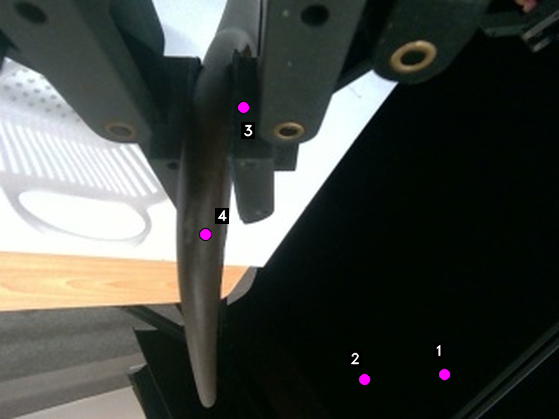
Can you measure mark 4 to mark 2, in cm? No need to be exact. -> 126
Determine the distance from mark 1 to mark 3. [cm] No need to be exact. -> 116
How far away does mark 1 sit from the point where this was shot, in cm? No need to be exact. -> 104
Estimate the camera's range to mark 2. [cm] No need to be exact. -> 118
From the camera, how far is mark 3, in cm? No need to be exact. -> 8
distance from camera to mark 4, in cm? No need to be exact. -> 7
